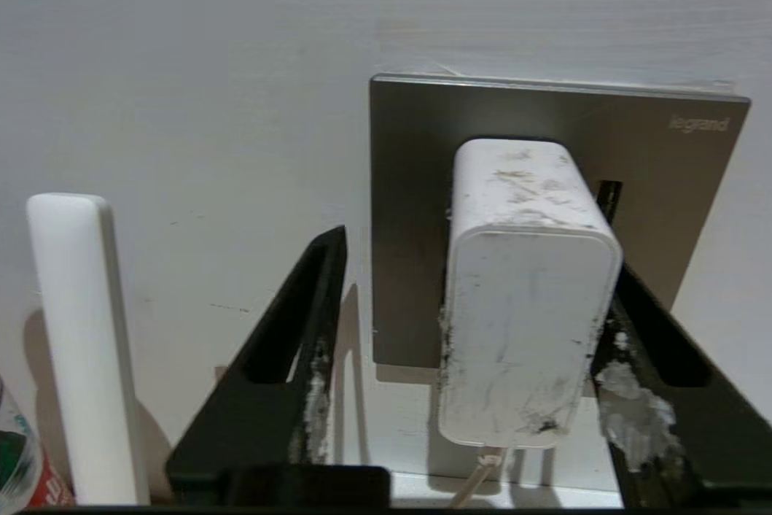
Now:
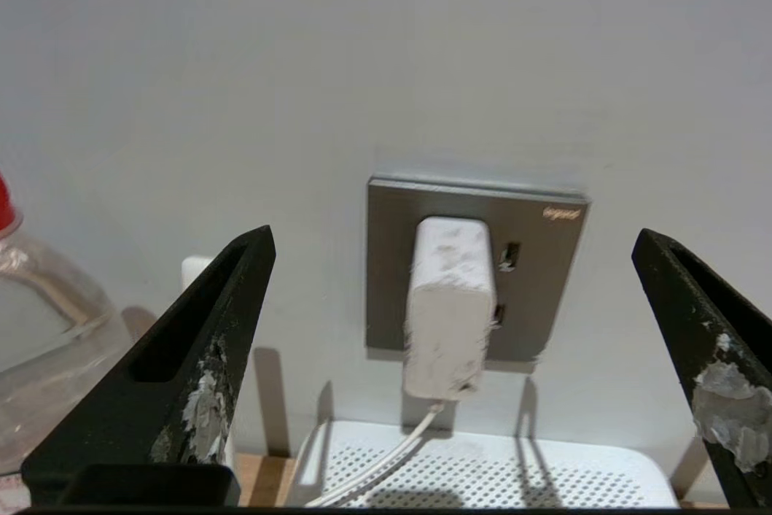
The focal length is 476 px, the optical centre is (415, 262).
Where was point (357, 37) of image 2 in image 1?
out of view
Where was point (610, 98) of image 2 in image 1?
out of view
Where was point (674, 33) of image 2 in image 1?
out of view
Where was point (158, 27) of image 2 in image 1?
out of view
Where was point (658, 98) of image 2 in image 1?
out of view
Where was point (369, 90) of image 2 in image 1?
out of view
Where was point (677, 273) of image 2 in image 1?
on the gripper
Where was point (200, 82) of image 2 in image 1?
out of view
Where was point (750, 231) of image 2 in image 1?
out of view
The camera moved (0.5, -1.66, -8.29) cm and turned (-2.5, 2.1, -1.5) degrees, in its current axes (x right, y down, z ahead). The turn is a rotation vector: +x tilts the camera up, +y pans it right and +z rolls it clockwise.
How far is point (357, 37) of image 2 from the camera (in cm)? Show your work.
In image 1: out of view, so can't triangulate
Depth by eye ≈ 18.1 cm
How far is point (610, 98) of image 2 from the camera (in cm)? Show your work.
In image 1: out of view, so can't triangulate
Depth by eye ≈ 18.8 cm
